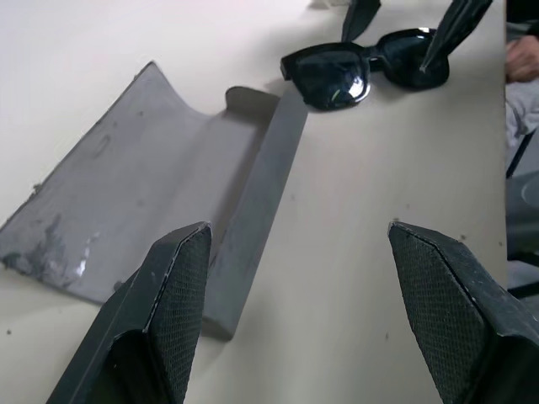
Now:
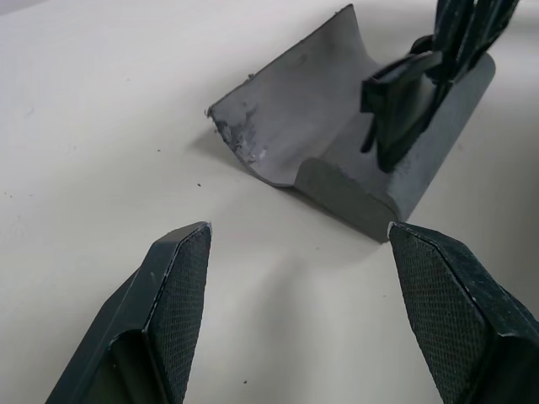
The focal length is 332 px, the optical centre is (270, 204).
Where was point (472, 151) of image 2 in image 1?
[301, 198]
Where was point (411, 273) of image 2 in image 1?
on the gripper
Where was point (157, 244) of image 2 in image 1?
on the gripper
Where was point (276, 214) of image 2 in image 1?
hidden
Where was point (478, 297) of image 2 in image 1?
on the gripper
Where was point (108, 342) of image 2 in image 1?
on the gripper
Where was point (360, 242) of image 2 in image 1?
[204, 348]
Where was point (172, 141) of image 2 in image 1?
out of view
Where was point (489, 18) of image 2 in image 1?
moved
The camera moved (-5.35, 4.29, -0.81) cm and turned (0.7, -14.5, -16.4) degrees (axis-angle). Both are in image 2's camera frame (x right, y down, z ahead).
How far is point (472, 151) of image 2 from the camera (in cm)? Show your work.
Match in image 1: (301, 198)
Lens distortion: small
With the camera's turn undone = (301, 198) rotated by (-0.7, 14.5, 16.4) degrees = (388, 224)
Shift in x = 388 − 472 = -84 px
Pixels from centre = 388 − 270 = 118 px
Depth = (focal length × move right − pixels from centre × move ahead) / shift = (332 × (-5.35) − 118 × (-0.81)) / (-84) = (-1776.2 − (-95.58)) / (-84) = -1680.62 / (-84) = 20.0 cm
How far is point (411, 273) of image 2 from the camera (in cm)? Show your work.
Match in image 1: it moves with the camera, so can't triangulate
Depth ≈ 8.9 cm
